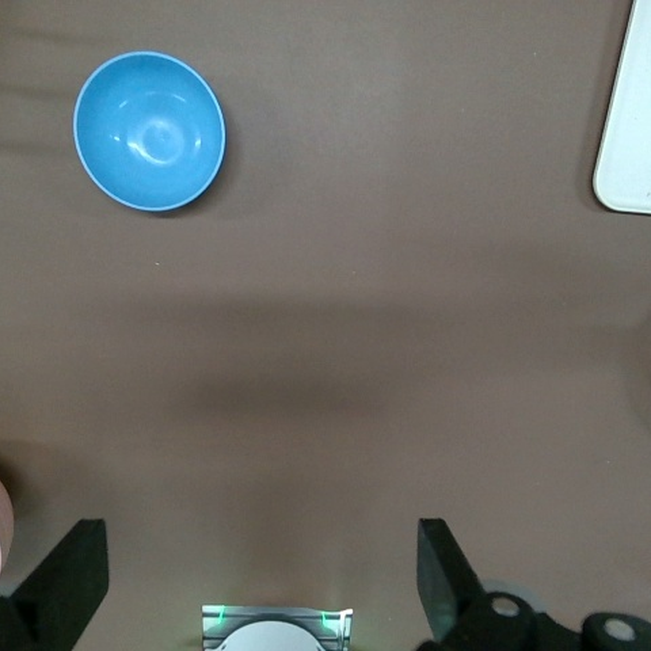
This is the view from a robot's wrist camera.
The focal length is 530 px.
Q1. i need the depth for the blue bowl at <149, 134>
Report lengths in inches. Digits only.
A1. 19.7

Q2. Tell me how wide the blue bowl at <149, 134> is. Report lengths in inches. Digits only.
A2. 5.2

